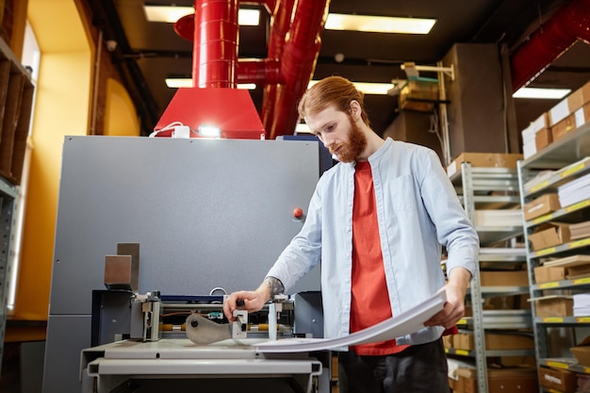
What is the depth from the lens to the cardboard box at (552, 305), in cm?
330.7
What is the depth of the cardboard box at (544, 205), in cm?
345.3
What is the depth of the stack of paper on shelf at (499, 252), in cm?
381.2
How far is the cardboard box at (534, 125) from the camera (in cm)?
365.3
